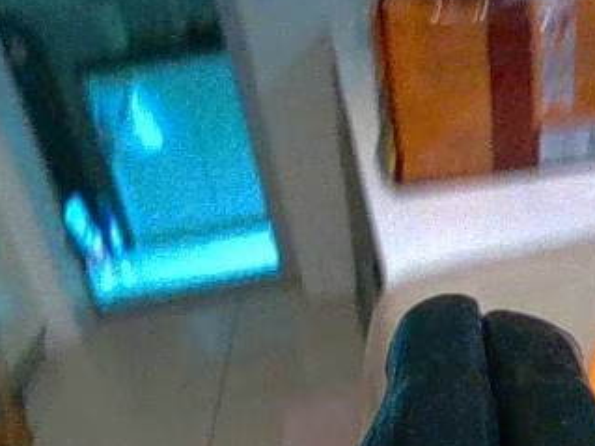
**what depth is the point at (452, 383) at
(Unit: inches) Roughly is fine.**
3

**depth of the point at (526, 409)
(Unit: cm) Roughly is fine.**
7

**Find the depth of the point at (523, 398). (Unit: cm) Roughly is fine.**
7

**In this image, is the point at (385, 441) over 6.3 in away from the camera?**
No

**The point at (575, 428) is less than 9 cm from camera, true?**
Yes

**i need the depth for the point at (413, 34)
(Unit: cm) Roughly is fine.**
45

